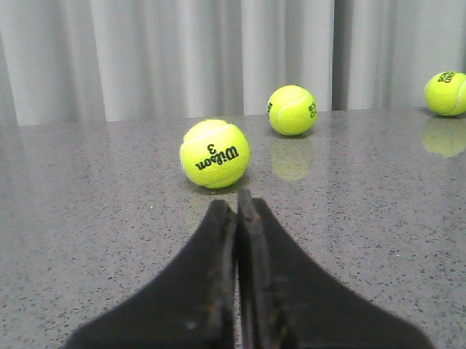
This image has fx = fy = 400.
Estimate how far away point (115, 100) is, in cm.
66.1
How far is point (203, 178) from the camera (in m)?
0.37
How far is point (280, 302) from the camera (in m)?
0.06
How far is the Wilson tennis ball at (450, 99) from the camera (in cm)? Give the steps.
Actual size: about 6.4 cm
Edges: (450, 71), (450, 115)
Size in pixels = 115 - 71 = 44 px
Depth = focal length * actual size / size in pixels = 400 * 6.4 / 44 = 58.2 cm
